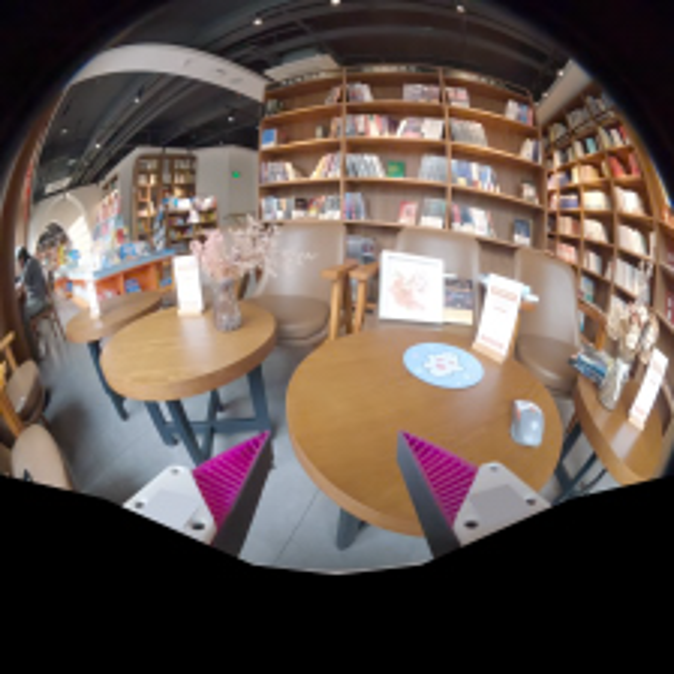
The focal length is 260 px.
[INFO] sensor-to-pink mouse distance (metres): Not found
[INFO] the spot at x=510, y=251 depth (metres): 1.884
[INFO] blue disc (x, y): x=443, y=365
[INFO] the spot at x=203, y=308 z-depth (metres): 0.850
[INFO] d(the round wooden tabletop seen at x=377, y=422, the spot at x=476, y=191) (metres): 2.002
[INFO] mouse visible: True
